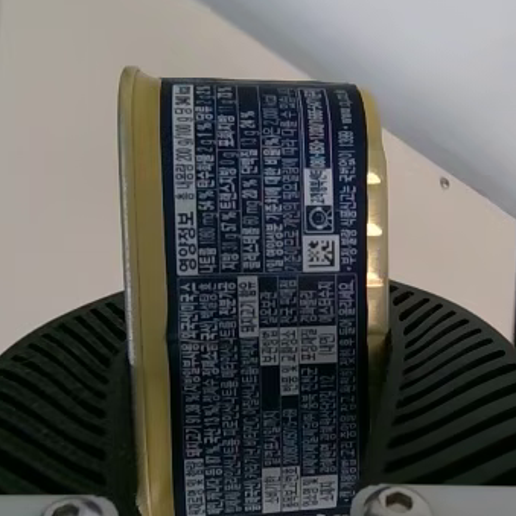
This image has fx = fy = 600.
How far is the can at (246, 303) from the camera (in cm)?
10.5
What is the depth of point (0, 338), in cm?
42.0
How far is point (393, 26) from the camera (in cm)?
62.3
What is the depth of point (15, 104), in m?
0.456
